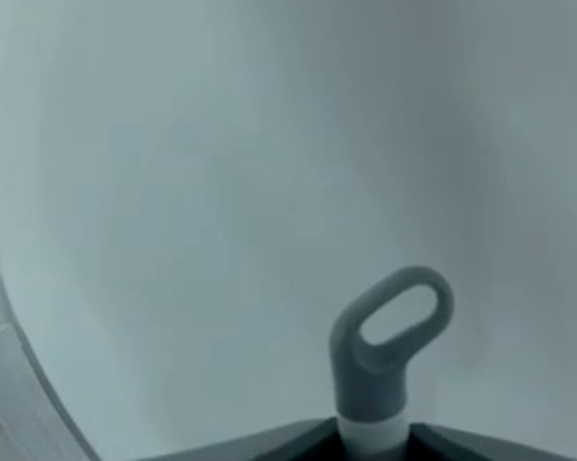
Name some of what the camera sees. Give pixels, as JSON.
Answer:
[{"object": "broom", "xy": [389, 362]}]

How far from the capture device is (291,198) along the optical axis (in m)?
0.28

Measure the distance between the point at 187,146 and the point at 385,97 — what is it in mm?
199

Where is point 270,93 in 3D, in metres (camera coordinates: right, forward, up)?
(-0.021, 0.272, 0.127)

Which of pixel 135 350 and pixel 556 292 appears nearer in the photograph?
pixel 556 292

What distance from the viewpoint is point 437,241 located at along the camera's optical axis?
0.800 feet

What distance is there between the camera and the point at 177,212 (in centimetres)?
32.7

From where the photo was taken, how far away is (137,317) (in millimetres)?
381

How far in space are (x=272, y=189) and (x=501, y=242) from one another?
22.6 centimetres

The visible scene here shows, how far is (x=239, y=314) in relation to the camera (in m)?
0.33

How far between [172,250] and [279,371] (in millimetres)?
185

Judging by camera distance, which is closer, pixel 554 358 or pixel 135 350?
pixel 554 358

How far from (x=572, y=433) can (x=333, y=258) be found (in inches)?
16.69

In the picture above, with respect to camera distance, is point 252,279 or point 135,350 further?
point 135,350

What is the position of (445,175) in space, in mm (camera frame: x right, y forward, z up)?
(135, 233, 53)

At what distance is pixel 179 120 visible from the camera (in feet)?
1.01

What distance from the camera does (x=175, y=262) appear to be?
1.117 ft

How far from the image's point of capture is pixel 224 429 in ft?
1.24
